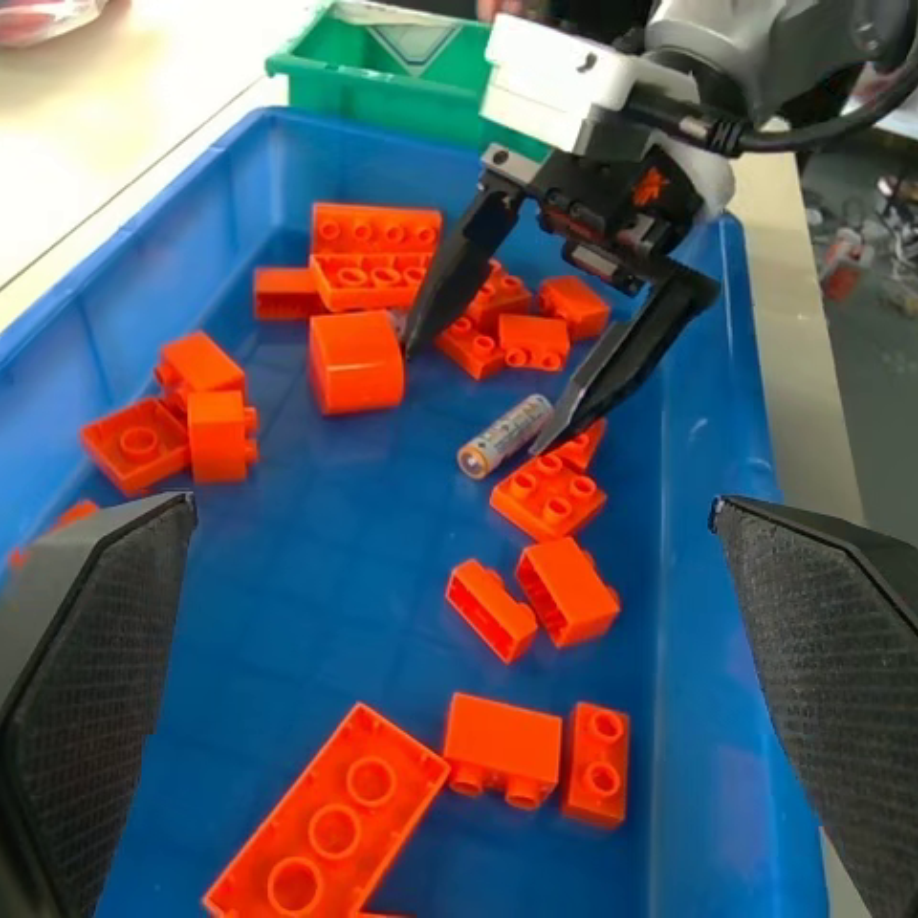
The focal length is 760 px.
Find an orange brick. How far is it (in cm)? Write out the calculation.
Pixel: (503, 746)
Opposite edges: (446, 739), (559, 767)
Size in pixels = √((559 - 446)² + (767 - 739)²) = 116 px
Real size ≈ 2.9 cm
Depth = focal length × real size / size in pixels = 760 × 2.9 / 116 = 19.0 cm
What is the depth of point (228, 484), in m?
0.260
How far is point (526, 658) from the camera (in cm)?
22.5
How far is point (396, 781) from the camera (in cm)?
18.7
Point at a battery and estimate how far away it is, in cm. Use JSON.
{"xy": [515, 429], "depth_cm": 27.7}
